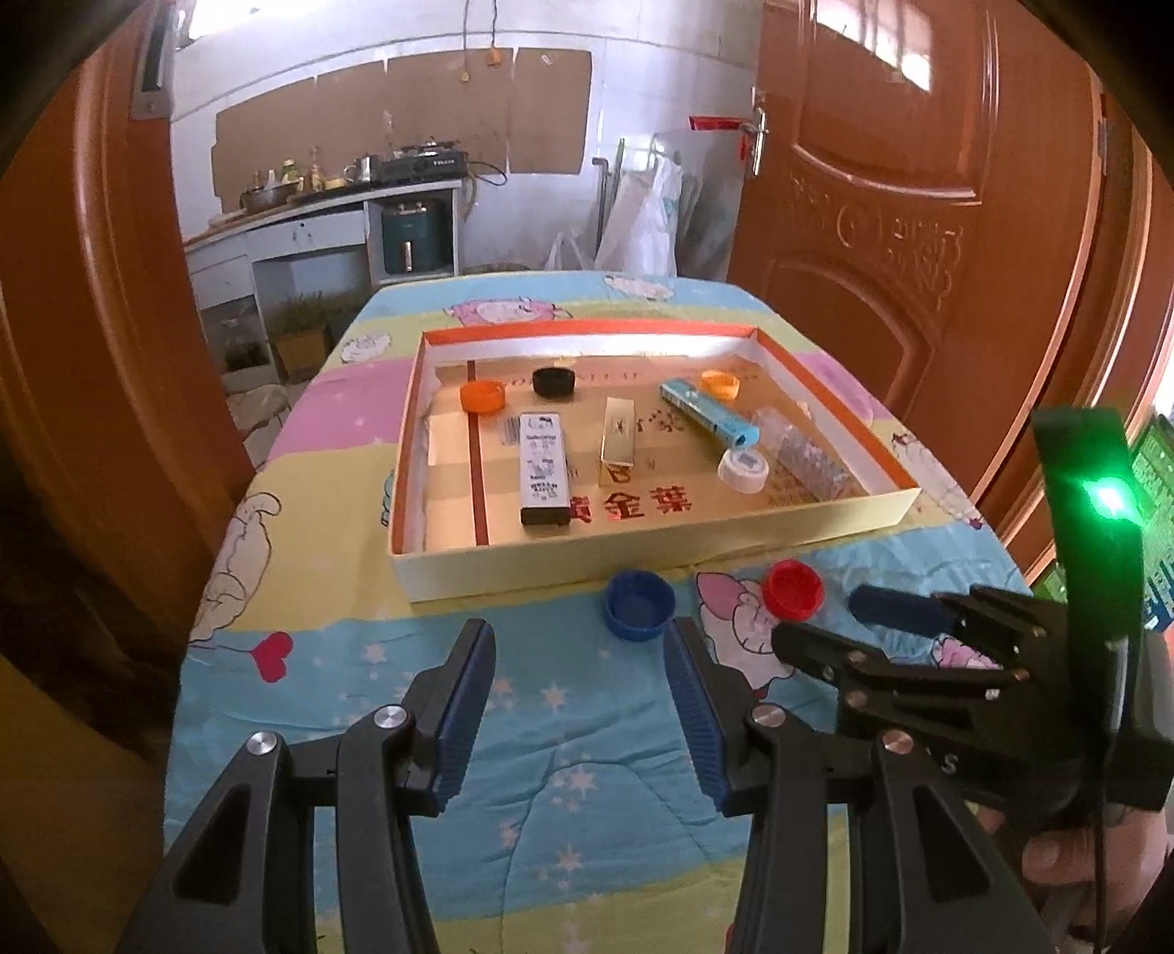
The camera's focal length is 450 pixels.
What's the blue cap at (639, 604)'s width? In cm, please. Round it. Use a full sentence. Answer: To grasp the blue cap at (639, 604), the gripper must open about 3cm.
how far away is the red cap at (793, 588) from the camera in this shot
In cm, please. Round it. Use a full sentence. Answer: From the lens, the red cap at (793, 588) is about 20cm away.
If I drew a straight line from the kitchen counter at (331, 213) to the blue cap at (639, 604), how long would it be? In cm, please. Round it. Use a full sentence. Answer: The estimated distance from the blue cap at (639, 604) to the kitchen counter at (331, 213) is 171cm.
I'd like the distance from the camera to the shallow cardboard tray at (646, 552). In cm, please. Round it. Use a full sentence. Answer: From where the picture was taken, the shallow cardboard tray at (646, 552) is about 20cm away.
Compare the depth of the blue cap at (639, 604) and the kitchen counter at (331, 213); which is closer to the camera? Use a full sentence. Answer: The blue cap at (639, 604) and the kitchen counter at (331, 213) differ in depth, and the closer of them is the blue cap.
